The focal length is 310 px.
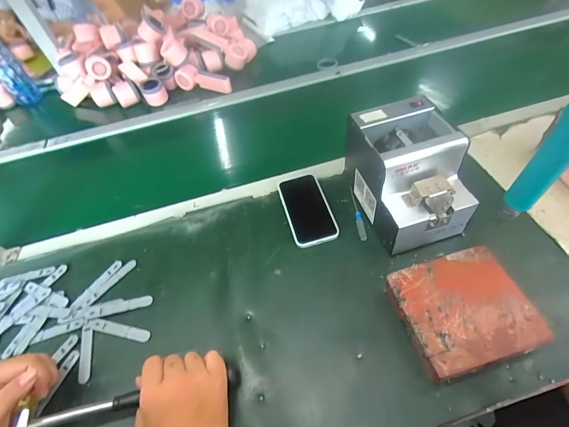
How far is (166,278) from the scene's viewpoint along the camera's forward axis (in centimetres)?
50.0

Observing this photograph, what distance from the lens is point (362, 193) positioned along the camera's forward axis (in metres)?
0.50

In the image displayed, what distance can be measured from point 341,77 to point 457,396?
751 millimetres

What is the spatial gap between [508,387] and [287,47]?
108.1 cm

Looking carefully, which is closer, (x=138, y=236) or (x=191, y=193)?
(x=138, y=236)

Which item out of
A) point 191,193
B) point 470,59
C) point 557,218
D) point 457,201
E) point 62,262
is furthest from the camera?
point 191,193

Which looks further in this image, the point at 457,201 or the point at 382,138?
the point at 382,138

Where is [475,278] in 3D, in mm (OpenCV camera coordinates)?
(249, 84, 404)

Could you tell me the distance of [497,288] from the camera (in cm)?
39.2

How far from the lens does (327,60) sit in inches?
35.12

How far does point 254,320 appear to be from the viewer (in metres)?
0.45

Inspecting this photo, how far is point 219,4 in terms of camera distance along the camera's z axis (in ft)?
3.83

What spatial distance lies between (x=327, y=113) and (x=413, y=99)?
1.766ft

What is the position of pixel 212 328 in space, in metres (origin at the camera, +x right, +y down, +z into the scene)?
(-0.102, 0.162, 0.448)

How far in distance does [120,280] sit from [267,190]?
28.9cm

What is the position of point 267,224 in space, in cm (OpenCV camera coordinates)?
(-2.9, 1.8, 53.3)

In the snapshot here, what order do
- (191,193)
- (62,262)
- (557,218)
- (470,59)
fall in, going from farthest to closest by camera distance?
1. (191,193)
2. (470,59)
3. (62,262)
4. (557,218)

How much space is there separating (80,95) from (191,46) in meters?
0.34

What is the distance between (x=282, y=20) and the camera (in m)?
1.02

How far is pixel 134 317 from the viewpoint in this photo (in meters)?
0.47

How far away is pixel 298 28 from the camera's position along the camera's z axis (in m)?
1.06

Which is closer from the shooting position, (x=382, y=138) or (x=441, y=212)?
(x=441, y=212)

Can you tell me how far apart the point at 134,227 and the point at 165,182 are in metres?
0.47
